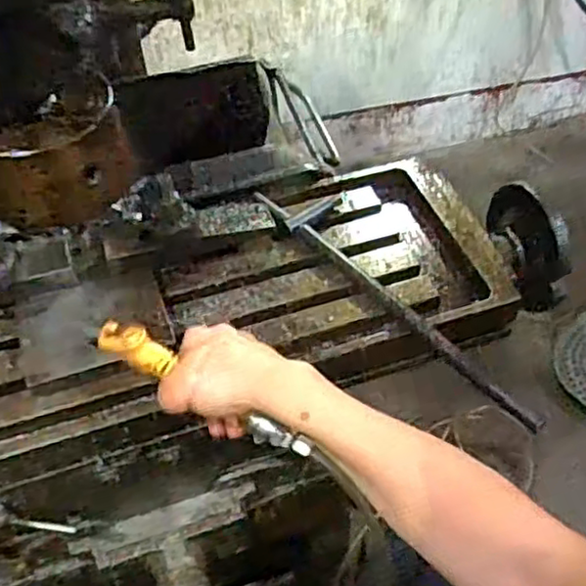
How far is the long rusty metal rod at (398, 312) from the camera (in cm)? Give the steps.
Edge pixels: (254, 195), (540, 423)
Actual size: about 35.2 cm
Size in the image = sqrt((540 - 254)^2 + (423 - 195)^2) = 366 px
Focal length: about 690 px
Depth = focal length * actual size / size in the image = 690 * 35.2 / 366 = 66.4 cm
